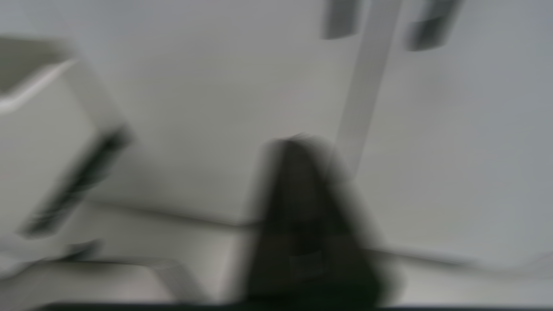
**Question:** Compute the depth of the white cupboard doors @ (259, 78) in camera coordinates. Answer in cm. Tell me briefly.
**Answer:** The white cupboard doors @ (259, 78) sit 34.8 centimetres from the camera.

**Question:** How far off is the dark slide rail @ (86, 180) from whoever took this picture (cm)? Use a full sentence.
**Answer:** The depth at the dark slide rail @ (86, 180) is 46.5 centimetres.

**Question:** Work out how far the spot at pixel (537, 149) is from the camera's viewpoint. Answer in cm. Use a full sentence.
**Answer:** The spot at pixel (537, 149) lies at roughly 34.8 centimetres from the camera.

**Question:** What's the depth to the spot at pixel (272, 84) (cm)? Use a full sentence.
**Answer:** The camera's distance to the spot at pixel (272, 84) comes out to 35.1 centimetres.

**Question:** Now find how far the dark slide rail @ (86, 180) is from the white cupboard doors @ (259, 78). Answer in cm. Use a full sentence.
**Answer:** The Euclidean distance from the white cupboard doors @ (259, 78) to the dark slide rail @ (86, 180) measures 34.4 centimetres.

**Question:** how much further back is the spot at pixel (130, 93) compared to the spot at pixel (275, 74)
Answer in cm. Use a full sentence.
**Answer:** Relative to the spot at pixel (275, 74), the spot at pixel (130, 93) is further back by 7.3 centimetres.

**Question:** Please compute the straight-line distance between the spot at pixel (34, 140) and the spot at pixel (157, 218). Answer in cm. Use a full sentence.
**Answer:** Measured in 3D, the distance from the spot at pixel (34, 140) to the spot at pixel (157, 218) is 42.2 centimetres.

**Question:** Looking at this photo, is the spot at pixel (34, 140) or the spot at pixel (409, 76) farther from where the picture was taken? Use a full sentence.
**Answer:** In terms of distance to the camera, between the spot at pixel (34, 140) and the spot at pixel (409, 76) the larger belongs to the spot at pixel (34, 140).

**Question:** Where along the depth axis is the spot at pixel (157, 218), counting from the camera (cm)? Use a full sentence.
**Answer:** The spot at pixel (157, 218) is at a depth of 75.3 centimetres.

